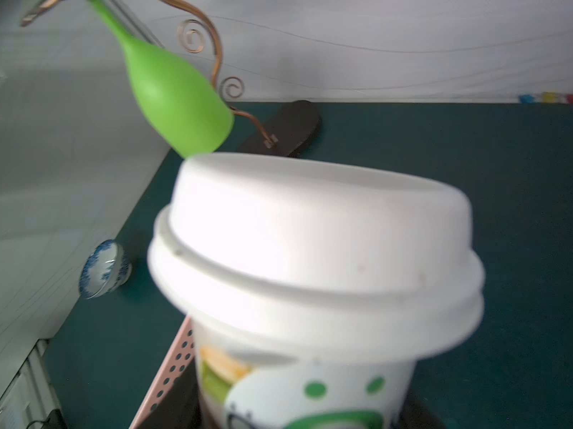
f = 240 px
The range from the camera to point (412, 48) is 345mm.
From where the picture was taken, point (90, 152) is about 563mm away.
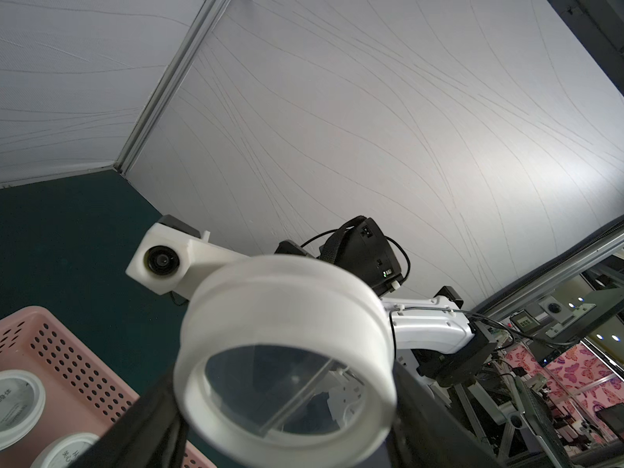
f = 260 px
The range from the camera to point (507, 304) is 733mm.
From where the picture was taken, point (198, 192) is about 723mm away.
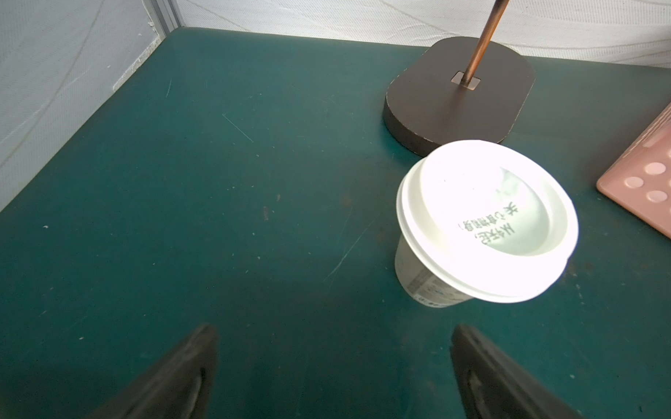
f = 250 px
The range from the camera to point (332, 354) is 139mm.
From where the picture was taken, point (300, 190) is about 198mm away.
